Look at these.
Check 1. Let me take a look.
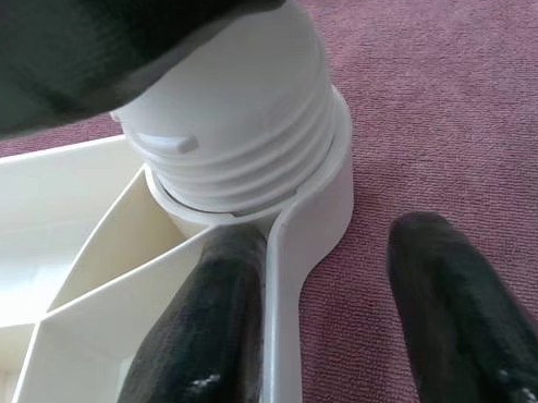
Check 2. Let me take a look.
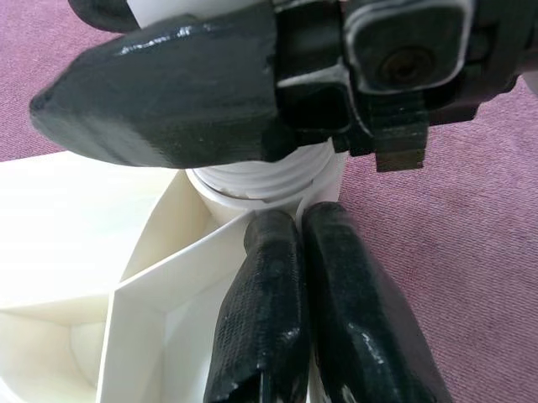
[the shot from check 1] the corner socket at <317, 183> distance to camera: 10.4 cm
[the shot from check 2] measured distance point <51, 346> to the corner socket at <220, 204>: 10.2 cm
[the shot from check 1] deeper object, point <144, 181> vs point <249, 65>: point <144, 181>
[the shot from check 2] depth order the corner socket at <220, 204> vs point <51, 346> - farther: point <51, 346>
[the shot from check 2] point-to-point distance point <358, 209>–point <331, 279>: 10.3 cm
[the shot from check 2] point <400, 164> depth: 7.3 cm
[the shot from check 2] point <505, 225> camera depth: 14.6 cm
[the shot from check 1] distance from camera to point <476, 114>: 15.0 cm
